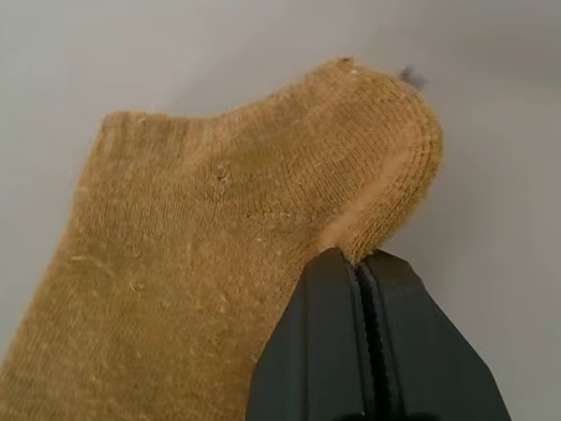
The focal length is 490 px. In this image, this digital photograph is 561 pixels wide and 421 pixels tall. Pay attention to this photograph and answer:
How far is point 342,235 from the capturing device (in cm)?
9.2

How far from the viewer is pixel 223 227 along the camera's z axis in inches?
4.29

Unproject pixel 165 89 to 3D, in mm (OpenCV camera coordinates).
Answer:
(-32, -34, 138)

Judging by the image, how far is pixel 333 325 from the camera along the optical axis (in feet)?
0.22

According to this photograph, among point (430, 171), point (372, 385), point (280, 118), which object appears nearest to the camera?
point (372, 385)

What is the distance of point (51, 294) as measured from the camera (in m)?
0.10

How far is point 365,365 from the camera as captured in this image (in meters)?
0.06

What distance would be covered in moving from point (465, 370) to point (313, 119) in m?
0.07

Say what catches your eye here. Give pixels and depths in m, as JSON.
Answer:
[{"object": "sock", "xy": [219, 284], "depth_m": 0.103}]

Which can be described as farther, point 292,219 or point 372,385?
point 292,219

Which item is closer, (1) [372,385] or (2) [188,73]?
(1) [372,385]

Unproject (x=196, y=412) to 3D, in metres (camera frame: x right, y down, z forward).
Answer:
(-0.015, 0.037, 0.088)

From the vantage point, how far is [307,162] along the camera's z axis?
109 millimetres

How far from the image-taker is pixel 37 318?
0.320ft

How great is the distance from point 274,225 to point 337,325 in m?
0.04

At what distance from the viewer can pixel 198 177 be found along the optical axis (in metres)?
0.11

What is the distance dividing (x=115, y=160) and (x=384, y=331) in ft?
0.26
